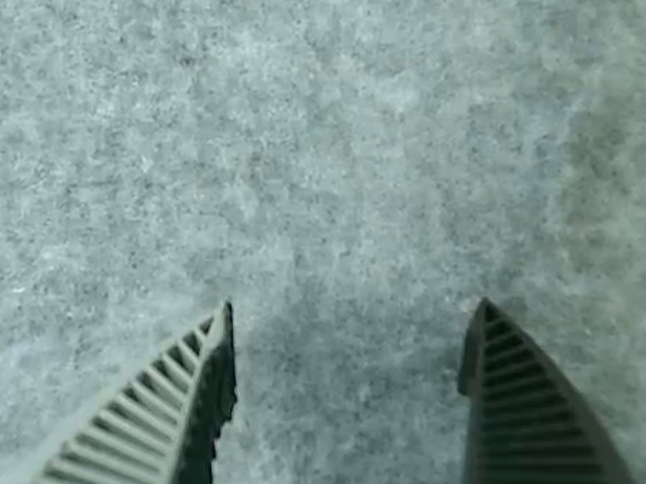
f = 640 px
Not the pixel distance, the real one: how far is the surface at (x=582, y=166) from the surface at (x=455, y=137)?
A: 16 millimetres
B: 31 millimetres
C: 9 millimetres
B

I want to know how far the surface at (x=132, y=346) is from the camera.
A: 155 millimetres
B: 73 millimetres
A

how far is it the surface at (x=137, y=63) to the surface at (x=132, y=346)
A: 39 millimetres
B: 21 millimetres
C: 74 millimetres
C

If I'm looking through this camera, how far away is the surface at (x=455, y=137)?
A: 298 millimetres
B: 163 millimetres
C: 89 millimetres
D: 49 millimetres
B

